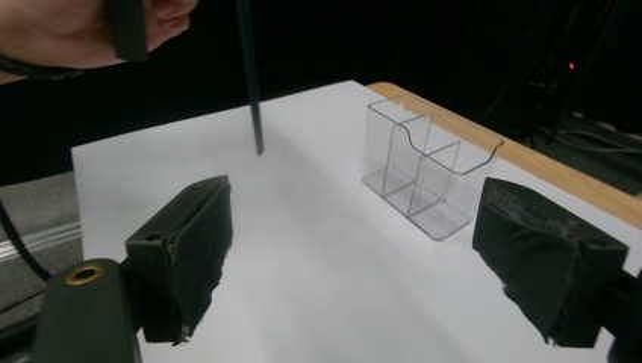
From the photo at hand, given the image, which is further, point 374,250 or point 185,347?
point 374,250

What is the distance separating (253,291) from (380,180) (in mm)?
184

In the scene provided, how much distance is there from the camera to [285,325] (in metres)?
0.264

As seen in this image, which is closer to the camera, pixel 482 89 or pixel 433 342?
pixel 433 342

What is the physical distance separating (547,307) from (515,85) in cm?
163.4

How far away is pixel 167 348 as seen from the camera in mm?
249

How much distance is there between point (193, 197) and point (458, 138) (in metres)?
0.316

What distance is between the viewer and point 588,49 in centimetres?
122.1

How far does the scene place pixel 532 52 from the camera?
1338 mm

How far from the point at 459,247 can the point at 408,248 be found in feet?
0.173

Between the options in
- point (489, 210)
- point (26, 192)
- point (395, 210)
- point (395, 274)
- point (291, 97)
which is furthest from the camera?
point (26, 192)

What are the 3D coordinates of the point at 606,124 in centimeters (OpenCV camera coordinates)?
(152.7, -30.0, 174.4)

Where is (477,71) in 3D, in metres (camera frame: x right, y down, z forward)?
(0.672, -0.467, 1.399)

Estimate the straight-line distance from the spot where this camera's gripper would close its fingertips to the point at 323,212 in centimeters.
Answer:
25.8

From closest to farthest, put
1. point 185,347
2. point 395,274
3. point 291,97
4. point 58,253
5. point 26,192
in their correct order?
point 185,347, point 395,274, point 291,97, point 58,253, point 26,192

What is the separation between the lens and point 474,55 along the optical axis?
135.4 centimetres

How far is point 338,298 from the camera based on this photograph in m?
0.284

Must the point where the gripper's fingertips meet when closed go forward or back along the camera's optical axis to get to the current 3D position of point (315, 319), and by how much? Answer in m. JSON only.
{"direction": "forward", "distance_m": 0.156}

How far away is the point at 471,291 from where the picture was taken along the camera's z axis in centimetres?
28.9

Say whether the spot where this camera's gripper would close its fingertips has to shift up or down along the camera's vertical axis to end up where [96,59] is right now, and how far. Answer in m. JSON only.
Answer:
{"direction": "up", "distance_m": 0.102}

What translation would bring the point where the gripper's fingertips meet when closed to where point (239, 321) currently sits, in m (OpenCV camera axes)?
(-0.074, 0.108, 0.155)

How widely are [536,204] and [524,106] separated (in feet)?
6.210

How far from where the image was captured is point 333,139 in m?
0.494

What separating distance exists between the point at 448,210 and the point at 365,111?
0.302 m

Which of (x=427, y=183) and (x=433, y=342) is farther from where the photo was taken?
(x=427, y=183)

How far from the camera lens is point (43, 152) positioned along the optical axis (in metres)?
1.115

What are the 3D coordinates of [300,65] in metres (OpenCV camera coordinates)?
(-0.078, -0.453, 1.293)
